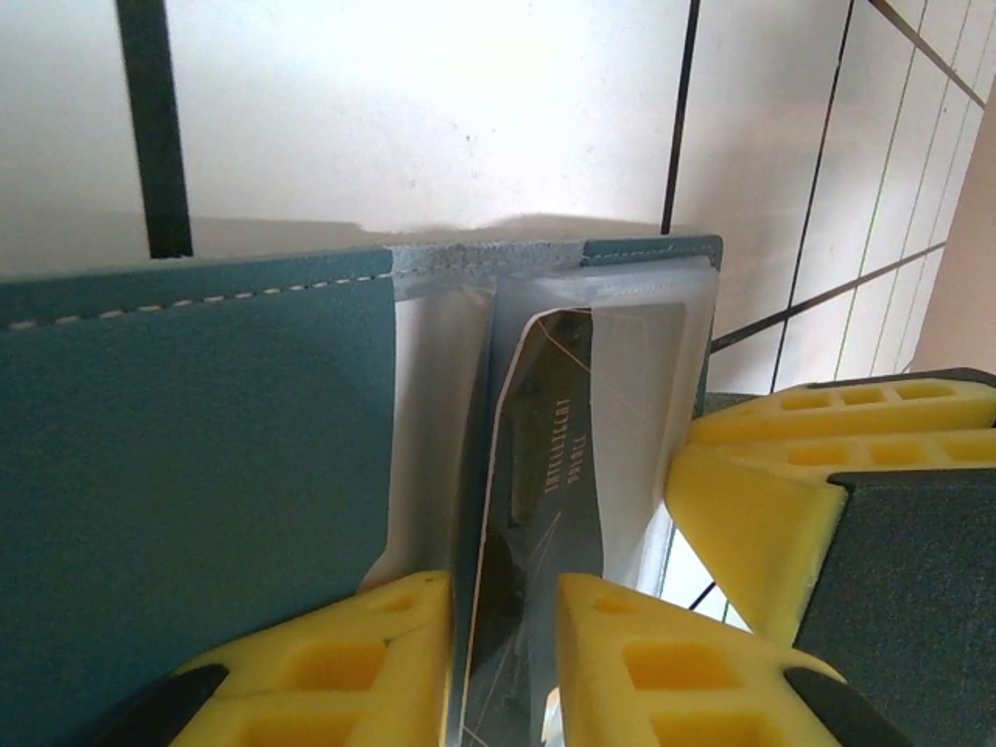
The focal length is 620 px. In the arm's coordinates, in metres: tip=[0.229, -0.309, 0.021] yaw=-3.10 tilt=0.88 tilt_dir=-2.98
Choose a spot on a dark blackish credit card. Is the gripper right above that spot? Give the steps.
Dark blackish credit card: pixel (545, 452)
Going straight down, the gripper lands at: (504, 601)
Offset right in the image ~ 0.008 m
Offset up in the image ~ 0.023 m
Image right, in the arm's axes = (cos(yaw), sin(yaw)) = (cos(-3.10), sin(-3.10)) = (-0.999, -0.042)
Image up, in the arm's axes = (-sin(yaw), cos(yaw)) = (0.042, -0.999)
Move = offset right * image right + offset up * image up = 0.008 * (-0.999, -0.042) + 0.023 * (0.042, -0.999) = (-0.007, -0.023) m
Target = tip + move = (0.229, -0.309) + (-0.007, -0.023) = (0.222, -0.332) m
Distance to move = sqrt((-0.007)**2 + (-0.023)**2) = 0.024 m
Lined up (within 0.02 m)? 0.024 >= 0.02, so no
